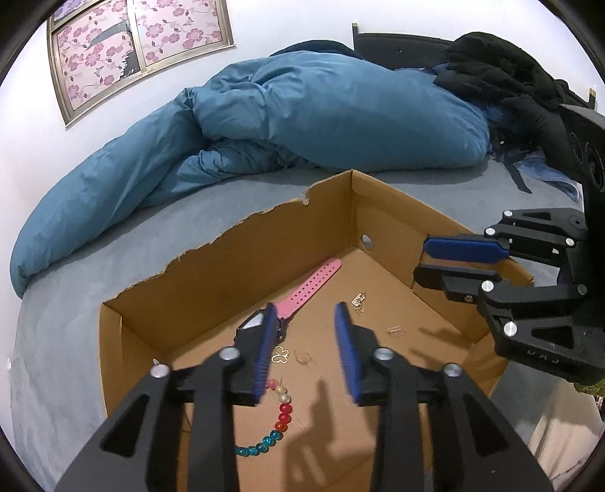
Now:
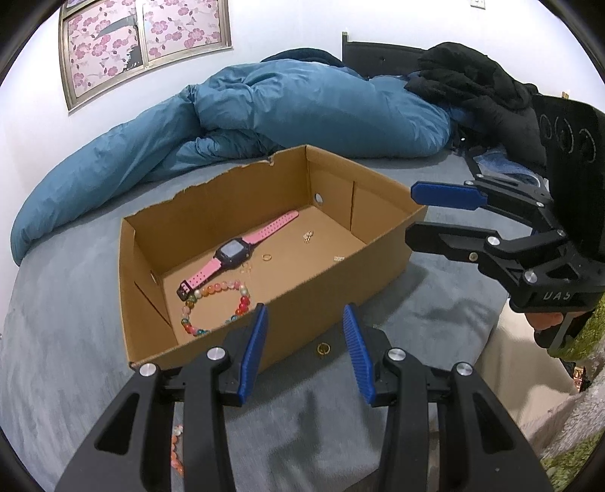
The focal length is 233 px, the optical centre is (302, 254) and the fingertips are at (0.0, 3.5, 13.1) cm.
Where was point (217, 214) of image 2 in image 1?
[231, 279]
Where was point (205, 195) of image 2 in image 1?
[211, 259]
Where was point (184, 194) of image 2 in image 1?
[180, 263]
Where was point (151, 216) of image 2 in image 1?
[139, 296]
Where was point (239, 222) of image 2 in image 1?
[263, 283]
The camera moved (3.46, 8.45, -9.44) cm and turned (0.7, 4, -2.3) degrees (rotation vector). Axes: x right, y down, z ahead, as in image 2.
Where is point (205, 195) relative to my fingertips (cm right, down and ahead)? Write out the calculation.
Match in image 1: (211, 259)
Lens distortion: too large to triangulate
Depth ≈ 29.2 cm
Right of the camera ≈ -13.3 cm
Down from the camera ≈ -8.1 cm
Offset = (right, down, depth) − fingertips = (-13.3, -8.1, 29.2) − (0.0, 3.5, 13.1) = (-13.3, -11.6, 16.1) cm
Between the fingers? no
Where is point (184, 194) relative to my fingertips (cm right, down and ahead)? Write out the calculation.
Match in image 1: (180, 263)
Lens distortion: too large to triangulate
Depth ≈ 27.1 cm
Right of the camera ≈ -15.5 cm
Down from the camera ≈ -8.0 cm
Offset = (right, down, depth) − fingertips = (-15.5, -8.0, 27.1) − (0.0, 3.5, 13.1) = (-15.5, -11.5, 14.0) cm
Between the fingers? no
